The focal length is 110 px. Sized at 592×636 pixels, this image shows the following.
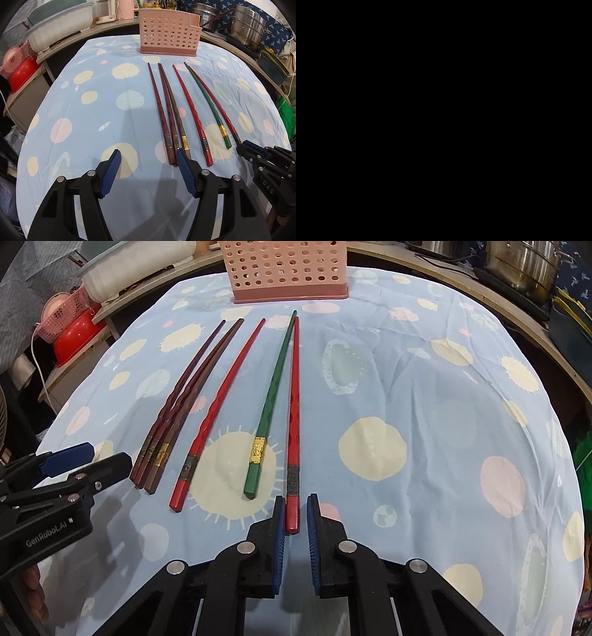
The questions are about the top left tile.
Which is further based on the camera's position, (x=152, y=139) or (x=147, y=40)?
(x=147, y=40)

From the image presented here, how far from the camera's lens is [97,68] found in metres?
0.25

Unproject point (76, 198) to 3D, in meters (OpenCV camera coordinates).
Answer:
(-0.087, 0.095, 0.094)

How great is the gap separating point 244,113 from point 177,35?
0.878 feet

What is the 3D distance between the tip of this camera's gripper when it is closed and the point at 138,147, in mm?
17

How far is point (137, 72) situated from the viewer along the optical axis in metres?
0.24

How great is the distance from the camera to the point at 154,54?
295 millimetres

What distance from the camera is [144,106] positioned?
0.596 feet

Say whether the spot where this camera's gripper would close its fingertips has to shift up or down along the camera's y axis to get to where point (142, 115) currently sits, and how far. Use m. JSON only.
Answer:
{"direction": "up", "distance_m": 0.042}

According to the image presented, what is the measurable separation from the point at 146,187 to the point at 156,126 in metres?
0.08

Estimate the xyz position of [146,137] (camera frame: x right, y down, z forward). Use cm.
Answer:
(-0.2, 2.3, 15.0)

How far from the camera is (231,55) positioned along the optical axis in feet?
1.15

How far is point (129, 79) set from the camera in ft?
0.73

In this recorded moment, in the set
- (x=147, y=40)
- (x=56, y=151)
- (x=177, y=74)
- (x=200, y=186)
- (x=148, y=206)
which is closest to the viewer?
(x=200, y=186)

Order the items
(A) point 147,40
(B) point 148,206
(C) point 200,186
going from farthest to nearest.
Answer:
1. (A) point 147,40
2. (B) point 148,206
3. (C) point 200,186

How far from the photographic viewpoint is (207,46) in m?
0.35

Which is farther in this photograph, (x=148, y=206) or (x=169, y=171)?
(x=169, y=171)

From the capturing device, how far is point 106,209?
0.09 metres

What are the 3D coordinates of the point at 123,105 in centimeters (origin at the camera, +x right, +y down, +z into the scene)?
(-4.0, -2.5, 18.2)

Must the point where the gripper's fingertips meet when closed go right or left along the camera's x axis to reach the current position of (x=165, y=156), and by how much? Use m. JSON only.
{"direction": "right", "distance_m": 0.022}

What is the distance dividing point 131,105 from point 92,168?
0.369ft

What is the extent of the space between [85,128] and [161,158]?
117 mm

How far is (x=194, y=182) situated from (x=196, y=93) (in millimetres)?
177

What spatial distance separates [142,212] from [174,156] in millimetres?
78

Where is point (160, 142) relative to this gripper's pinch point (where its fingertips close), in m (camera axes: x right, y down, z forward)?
(0.016, -0.006, 0.017)

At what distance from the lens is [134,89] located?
0.20m

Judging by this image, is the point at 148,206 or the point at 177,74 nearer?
the point at 148,206
